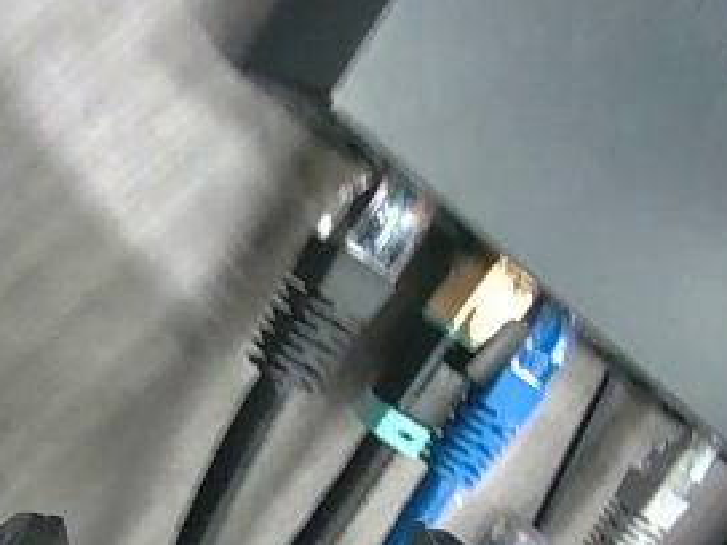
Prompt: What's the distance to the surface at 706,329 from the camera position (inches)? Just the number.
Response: 7.6

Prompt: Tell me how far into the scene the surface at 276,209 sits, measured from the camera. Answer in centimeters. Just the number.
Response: 16.5

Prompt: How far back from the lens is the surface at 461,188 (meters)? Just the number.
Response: 0.151

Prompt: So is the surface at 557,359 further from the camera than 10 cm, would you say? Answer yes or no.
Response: Yes.

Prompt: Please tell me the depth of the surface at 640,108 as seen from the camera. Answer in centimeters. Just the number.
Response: 16.6

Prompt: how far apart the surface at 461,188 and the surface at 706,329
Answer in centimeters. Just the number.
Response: 6.8

